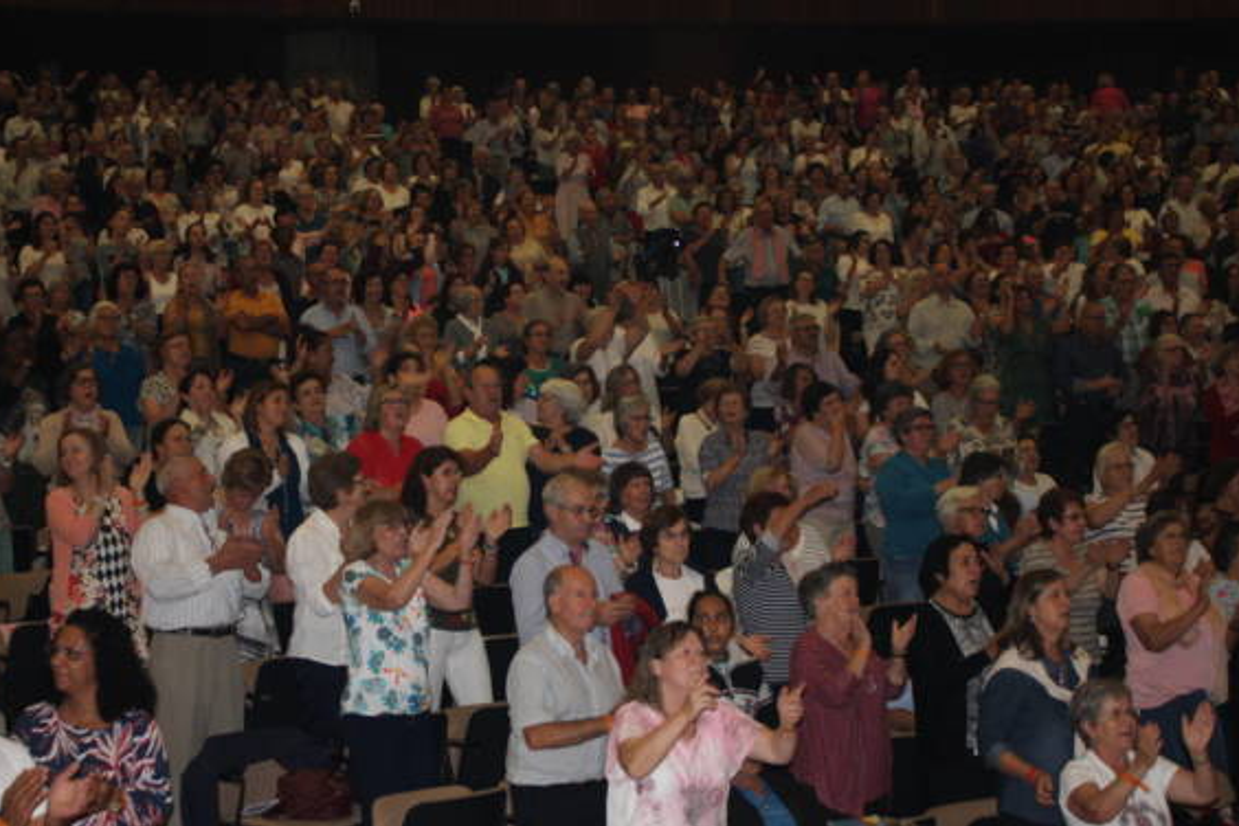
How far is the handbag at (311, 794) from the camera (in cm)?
642.6
